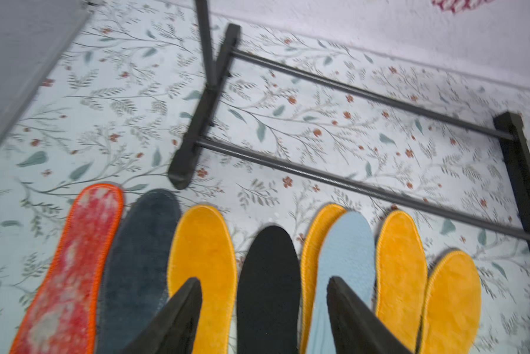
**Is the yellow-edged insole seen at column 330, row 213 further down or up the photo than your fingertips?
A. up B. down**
A.

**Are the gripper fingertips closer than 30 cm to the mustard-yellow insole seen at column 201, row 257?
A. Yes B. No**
A.

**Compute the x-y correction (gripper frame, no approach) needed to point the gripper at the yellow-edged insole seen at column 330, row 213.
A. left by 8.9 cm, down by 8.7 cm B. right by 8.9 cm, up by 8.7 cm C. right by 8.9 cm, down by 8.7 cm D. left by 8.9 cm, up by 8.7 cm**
C.

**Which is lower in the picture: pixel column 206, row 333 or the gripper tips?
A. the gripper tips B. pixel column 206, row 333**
B.

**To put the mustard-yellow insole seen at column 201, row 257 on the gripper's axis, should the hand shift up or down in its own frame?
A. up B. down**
B.

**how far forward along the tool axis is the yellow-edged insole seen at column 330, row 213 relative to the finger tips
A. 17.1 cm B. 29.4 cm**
A.

